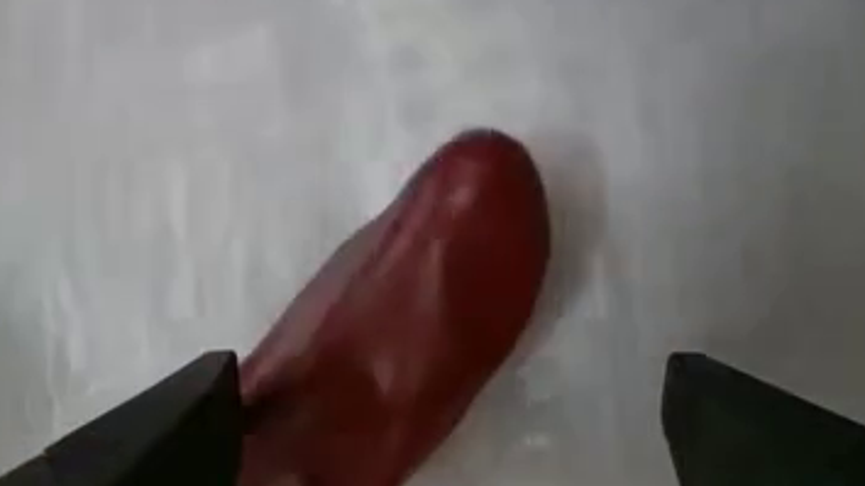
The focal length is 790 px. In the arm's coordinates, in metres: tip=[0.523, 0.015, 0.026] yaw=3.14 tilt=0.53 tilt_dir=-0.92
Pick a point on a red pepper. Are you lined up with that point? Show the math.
Red pepper: at (399, 348)
Where the gripper would land: (455, 394)
Error right in the picture ≈ -0.006 m
Error up in the picture ≈ 0.006 m
Picture right, in the arm's axes = (cos(yaw), sin(yaw)) = (cos(3.14), sin(3.14)) = (-1.000, 0.002)
Picture up, in the arm's axes = (-sin(yaw), cos(yaw)) = (-0.002, -1.000)
Move = error right × picture right + error up × picture up = -0.006 × (-1.000, 0.002) + 0.006 × (-0.002, -1.000) = (0.006, -0.006) m
New position = tip + move = (0.523, 0.015) + (0.006, -0.006) = (0.529, 0.009) m
Distance to move = √(0.006² + (-0.006)²) = 0.008 m
Lined up (within 0.02 m)? 0.008 < 0.02, so yes
